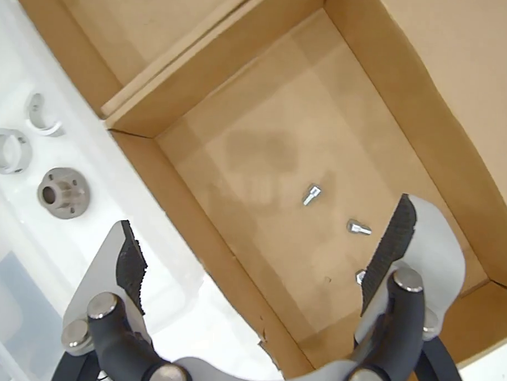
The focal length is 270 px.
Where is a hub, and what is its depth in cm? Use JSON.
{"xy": [62, 193], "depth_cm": 26.2}
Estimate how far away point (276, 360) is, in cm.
22.1
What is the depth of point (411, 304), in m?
0.07
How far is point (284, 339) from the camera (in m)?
0.26
